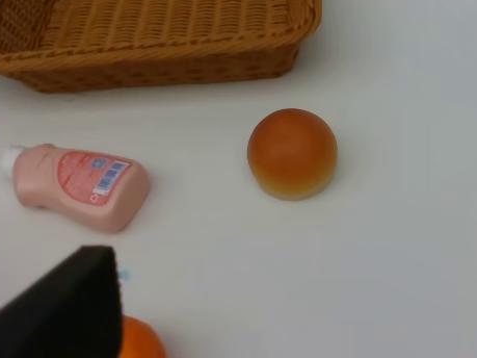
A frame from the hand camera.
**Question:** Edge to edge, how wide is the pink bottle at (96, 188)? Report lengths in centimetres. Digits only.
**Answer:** 4.5

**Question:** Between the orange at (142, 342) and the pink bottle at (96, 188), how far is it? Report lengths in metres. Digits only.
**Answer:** 0.132

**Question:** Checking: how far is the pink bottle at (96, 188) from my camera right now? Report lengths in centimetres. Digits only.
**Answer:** 42.6

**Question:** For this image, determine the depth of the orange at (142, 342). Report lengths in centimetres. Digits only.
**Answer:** 32.9

